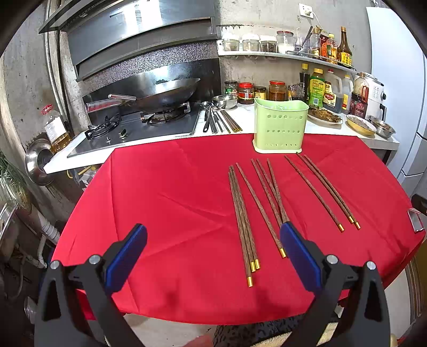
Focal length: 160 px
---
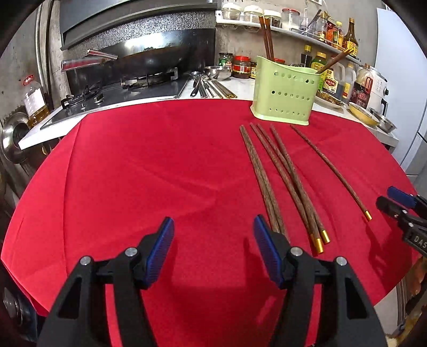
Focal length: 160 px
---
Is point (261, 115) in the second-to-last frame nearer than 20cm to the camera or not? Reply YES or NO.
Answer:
NO
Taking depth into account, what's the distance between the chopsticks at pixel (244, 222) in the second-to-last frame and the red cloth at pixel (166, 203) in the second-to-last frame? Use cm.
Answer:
roughly 16.3cm
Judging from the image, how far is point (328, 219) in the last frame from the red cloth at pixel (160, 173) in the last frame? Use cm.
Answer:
Just about 22.3cm.
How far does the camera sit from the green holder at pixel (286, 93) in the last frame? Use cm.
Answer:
28.4cm or so.
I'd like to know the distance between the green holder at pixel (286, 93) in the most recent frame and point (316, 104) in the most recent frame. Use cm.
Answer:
Around 32.4cm, point to point.
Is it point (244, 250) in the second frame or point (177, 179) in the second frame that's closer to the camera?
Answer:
point (244, 250) in the second frame
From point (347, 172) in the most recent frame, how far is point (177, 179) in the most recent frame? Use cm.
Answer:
Straight line: 28.4cm.
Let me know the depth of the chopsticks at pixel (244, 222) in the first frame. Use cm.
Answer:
Around 27.5cm.
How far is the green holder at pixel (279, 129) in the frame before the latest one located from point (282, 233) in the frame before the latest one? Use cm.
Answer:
Best guess: 34.1cm.
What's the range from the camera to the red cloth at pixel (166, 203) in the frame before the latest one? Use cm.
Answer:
I'd estimate 32.9cm.
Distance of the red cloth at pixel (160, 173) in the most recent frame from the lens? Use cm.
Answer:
The depth is 20.9cm.
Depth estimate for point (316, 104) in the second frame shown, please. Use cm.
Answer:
48.1cm, roughly.
